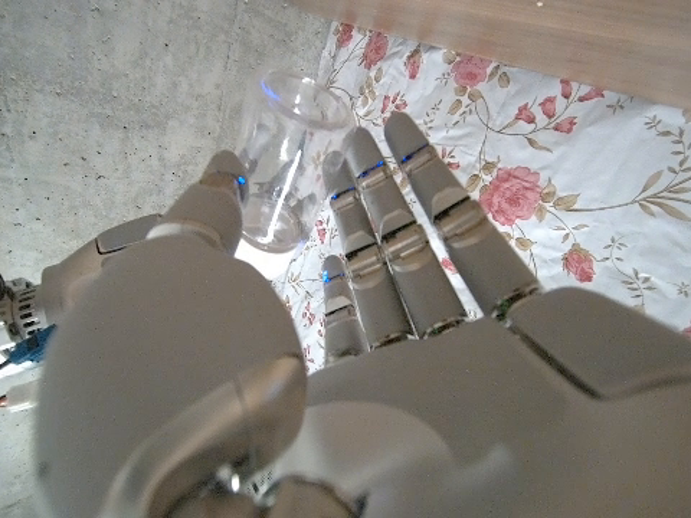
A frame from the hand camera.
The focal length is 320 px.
How far is the surface at [416, 81] located from the surface at [560, 38]?
~305 millimeters.
camera to the surface at [681, 151] distance pls
~367 millimeters.
Roughly how far is the surface at [166, 91] from the surface at [583, 141] in the actual scene?
~703 millimeters.
camera to the surface at [583, 141] distance pls
~421 millimeters.
Tell me how far into the scene the surface at [166, 91] sits, measured from the camera.
~622 millimeters.
Work out how far the surface at [582, 36] is from the camera's viewpoint.
~282 millimeters.
As seen in the photo, which lies farther from the camera: the surface at [560, 38] or the surface at [539, 166]?
The surface at [539, 166].
I want to know how far the surface at [416, 81] is from the camera.
~581 millimeters.
